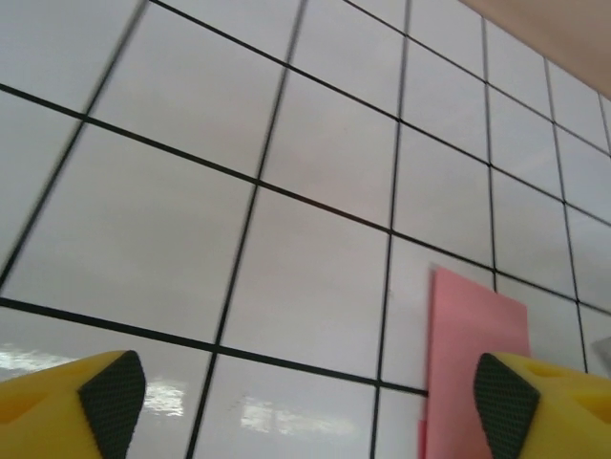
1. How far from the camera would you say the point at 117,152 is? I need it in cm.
20.3 centimetres
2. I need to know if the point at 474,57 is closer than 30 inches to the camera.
yes
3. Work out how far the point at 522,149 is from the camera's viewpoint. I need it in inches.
14.4 inches
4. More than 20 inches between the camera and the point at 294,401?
no
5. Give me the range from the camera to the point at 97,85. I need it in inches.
8.3 inches
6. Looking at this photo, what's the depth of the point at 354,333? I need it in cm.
22.8 centimetres
